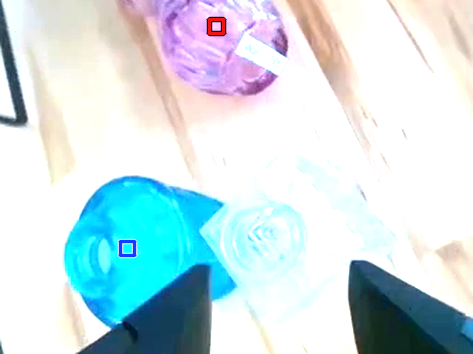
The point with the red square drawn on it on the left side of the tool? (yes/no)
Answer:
yes
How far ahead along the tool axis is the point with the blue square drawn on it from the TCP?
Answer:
7.5 centimetres
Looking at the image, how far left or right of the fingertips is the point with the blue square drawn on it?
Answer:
left 5.6 centimetres
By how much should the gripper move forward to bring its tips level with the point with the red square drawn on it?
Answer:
13.9 centimetres
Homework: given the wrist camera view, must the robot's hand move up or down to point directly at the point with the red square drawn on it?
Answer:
up
